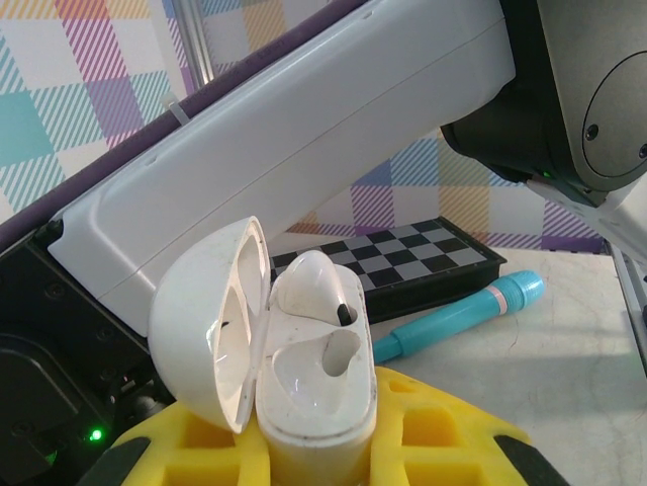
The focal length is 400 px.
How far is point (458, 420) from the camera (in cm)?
6.4
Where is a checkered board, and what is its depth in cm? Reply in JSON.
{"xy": [417, 267], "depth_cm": 54.5}
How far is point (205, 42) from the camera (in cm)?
79.7
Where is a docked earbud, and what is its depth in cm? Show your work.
Location: (308, 288)
Edge pixels: (279, 305), (340, 284)
Span in pixels = sqrt((340 - 279)**2 + (305 - 284)**2) = 65 px
Actual span ~ 1.3 cm
Depth = focal length * actual span / span in pixels = 400 * 1.3 / 65 = 8.0 cm
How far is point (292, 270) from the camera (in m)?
0.083
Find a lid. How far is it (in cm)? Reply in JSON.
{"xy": [207, 321], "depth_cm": 5.8}
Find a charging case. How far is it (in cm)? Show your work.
Location: (229, 353)
Edge pixels: (174, 261), (375, 426)
Span in pixels = sqrt((375 - 174)**2 + (426 - 261)**2) = 260 px
Actual span ~ 4.4 cm
Depth = focal length * actual span / span in pixels = 400 * 4.4 / 260 = 6.8 cm
